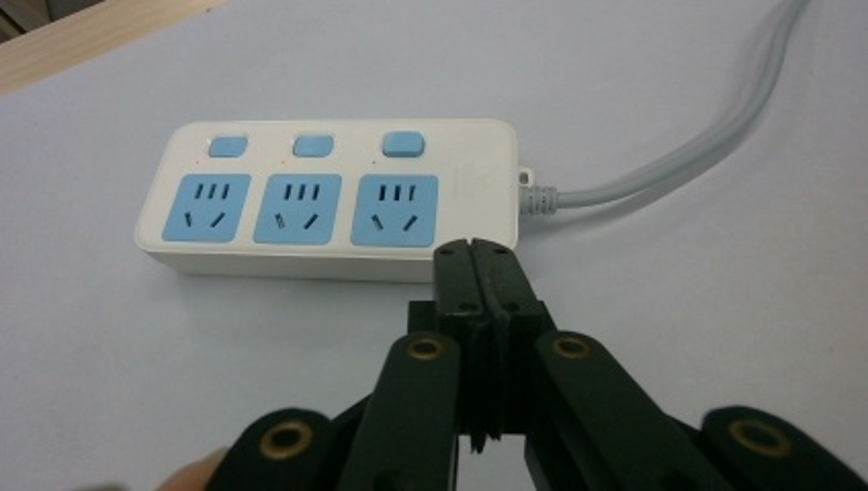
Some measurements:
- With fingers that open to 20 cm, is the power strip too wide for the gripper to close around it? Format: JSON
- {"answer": false}
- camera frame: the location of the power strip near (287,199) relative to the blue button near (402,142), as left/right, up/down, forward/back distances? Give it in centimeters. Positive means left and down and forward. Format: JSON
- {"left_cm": 4.9, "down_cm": 2.6, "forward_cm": -0.5}
